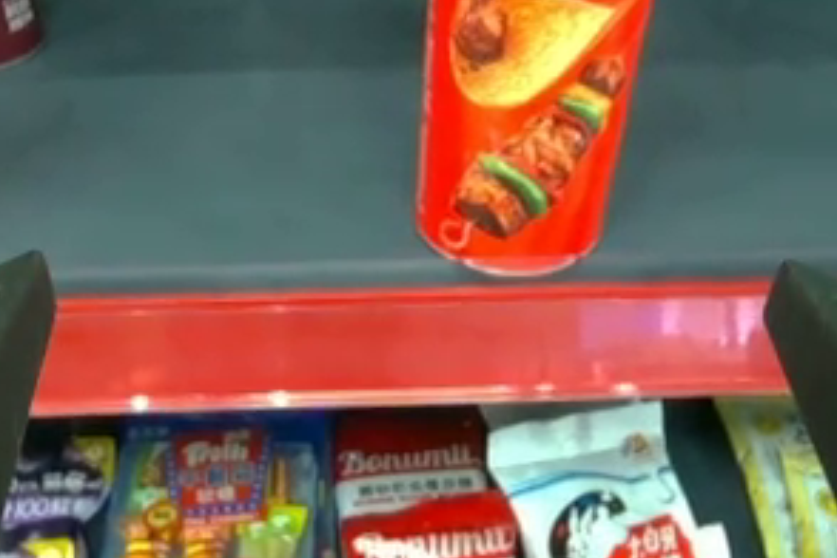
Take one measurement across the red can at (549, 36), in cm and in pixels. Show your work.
Actual size ≈ 6.1 cm
Edges: (427, 28), (643, 43)
Size in the image = √((643 - 427)² + (43 - 28)²) = 217 px
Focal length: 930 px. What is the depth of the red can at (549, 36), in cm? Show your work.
Depth = focal length · actual size / size in the image = 930 · 6.1 / 217 = 26.1 cm
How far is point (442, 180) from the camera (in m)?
0.296
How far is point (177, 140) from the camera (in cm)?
36.7
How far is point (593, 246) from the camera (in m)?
0.314
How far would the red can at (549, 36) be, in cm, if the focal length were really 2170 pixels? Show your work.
Depth = focal length · actual size / size in the image = 2170 · 6.1 / 217 = 61.0 cm
